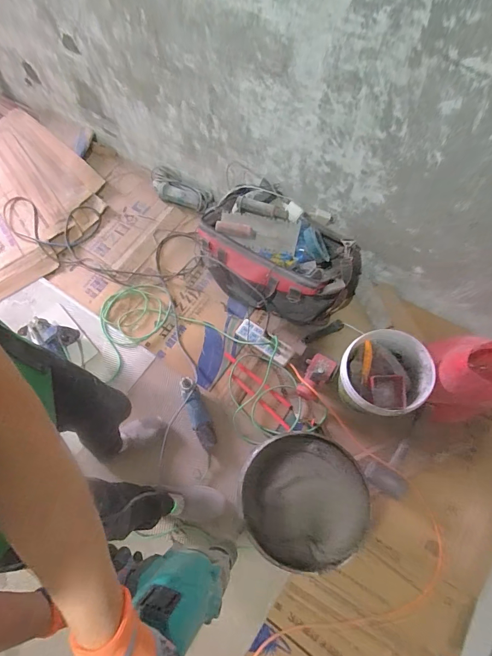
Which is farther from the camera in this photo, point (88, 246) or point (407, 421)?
point (88, 246)

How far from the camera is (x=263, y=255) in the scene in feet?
3.911

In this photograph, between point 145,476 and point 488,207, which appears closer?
point 488,207

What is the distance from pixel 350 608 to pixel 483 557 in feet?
1.355

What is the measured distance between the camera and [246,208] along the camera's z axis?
1.174 m

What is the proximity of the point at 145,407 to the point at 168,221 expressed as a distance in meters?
0.788

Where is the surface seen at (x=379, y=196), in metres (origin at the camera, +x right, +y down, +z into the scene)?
(0.374, -0.369, 1.061)

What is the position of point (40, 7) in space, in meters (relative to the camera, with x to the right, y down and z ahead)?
(-0.683, -1.043, 1.184)

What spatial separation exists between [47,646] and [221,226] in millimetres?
1435

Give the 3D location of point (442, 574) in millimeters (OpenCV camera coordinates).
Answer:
(549, 701, 972)

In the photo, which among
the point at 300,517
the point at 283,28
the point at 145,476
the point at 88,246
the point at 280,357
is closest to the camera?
the point at 300,517

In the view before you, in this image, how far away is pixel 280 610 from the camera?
0.965m

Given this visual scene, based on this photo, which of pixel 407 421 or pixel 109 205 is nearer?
pixel 407 421

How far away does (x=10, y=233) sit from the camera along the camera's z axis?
1430 mm

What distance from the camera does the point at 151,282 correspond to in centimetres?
140.9

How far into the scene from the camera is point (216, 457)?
112.2 centimetres

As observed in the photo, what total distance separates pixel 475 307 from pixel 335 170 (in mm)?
614

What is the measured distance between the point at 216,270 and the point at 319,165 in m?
0.465

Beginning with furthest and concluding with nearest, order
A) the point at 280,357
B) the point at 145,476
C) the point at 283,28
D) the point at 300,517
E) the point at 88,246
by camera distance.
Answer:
the point at 88,246
the point at 280,357
the point at 145,476
the point at 283,28
the point at 300,517

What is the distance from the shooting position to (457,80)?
0.748 meters

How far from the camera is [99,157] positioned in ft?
5.269

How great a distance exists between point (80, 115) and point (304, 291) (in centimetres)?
130.1

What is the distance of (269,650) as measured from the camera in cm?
92.2
